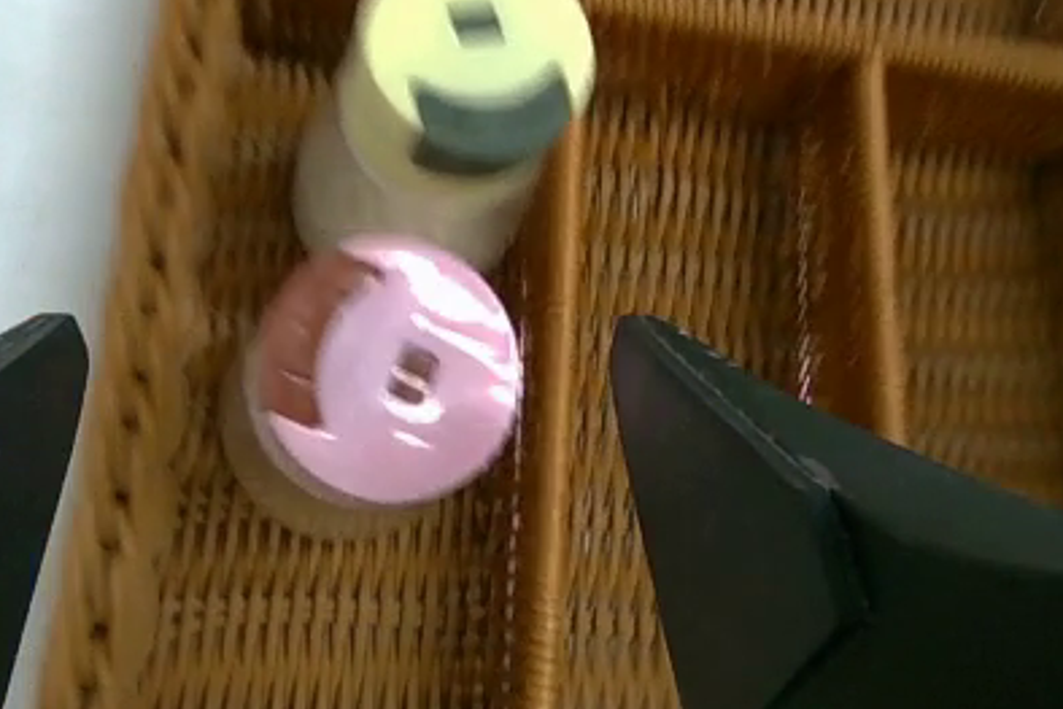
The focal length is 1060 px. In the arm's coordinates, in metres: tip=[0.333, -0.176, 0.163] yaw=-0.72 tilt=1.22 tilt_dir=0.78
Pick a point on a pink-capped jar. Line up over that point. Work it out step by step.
Pink-capped jar: at (376, 389)
Going straight down, the gripper lands at: (316, 382)
Gap right in the picture ≈ 0.011 m
Gap up in the picture ≈ 0.000 m
Picture right, in the arm's axes = (cos(yaw), sin(yaw)) = (cos(-0.72), sin(-0.72)) = (0.752, -0.659)
Picture up, in the arm's axes = (-sin(yaw), cos(yaw)) = (0.659, 0.752)
Move = gap right × picture right + gap up × picture up = 0.011 × (0.752, -0.659) + 0.000 × (0.659, 0.752) = (0.008, -0.007) m
New position = tip + move = (0.333, -0.176) + (0.008, -0.007) = (0.341, -0.183) m
Distance to move = √(0.008² + (-0.007)²) = 0.011 m
Lined up already (within 0.02 m)? 0.011 < 0.02, so yes
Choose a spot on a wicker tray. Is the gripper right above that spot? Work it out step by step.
Wicker tray: at (921, 246)
Going straight down, the gripper lands at: (316, 382)
Gap right in the picture ≈ 0.199 m
Gap up in the picture ≈ 0.066 m
Picture right, in the arm's axes = (cos(yaw), sin(yaw)) = (cos(-0.72), sin(-0.72)) = (0.752, -0.659)
Picture up, in the arm's axes = (-sin(yaw), cos(yaw)) = (0.659, 0.752)
Move = gap right × picture right + gap up × picture up = 0.199 × (0.752, -0.659) + 0.066 × (0.659, 0.752) = (0.193, -0.082) m
New position = tip + move = (0.333, -0.176) + (0.193, -0.082) = (0.526, -0.258) m
Distance to move = √(0.193² + (-0.082)²) = 0.210 m
Lined up (within 0.02 m)? 0.210 ≥ 0.02, so no
